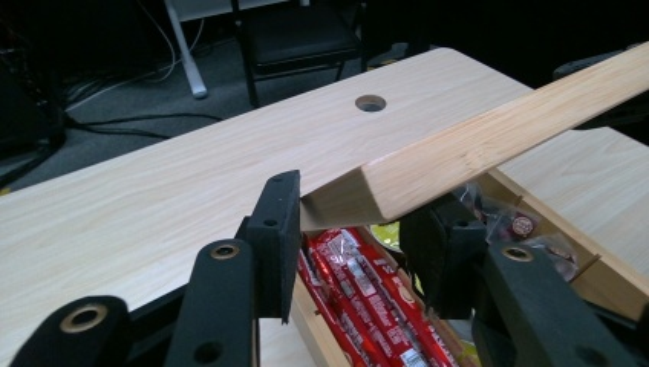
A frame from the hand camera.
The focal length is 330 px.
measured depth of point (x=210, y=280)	6.1 cm
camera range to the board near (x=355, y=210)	8.3 cm
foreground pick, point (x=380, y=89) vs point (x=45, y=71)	Point (x=380, y=89)
